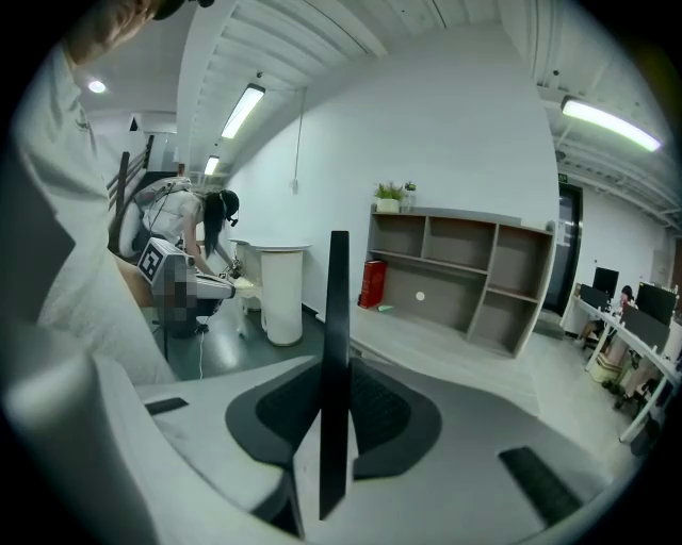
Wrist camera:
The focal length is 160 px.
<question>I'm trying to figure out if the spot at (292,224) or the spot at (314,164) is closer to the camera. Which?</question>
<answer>The spot at (314,164).</answer>
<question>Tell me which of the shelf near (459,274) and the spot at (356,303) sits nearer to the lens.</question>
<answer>The shelf near (459,274).</answer>
